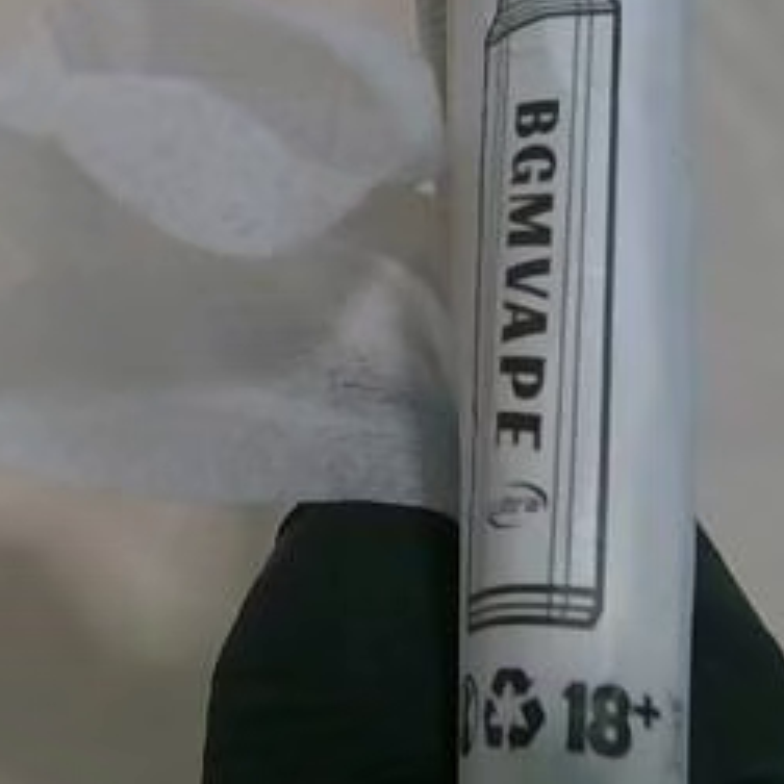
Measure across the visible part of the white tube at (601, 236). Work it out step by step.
Physical size ≈ 1.4 cm
Opposite edges: (453, 233), (684, 239)
Size in the image = √((684 - 453)² + (239 - 233)²) = 231 px
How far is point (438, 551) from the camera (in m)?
0.076
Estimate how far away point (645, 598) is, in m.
0.066
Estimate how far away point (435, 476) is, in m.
0.081
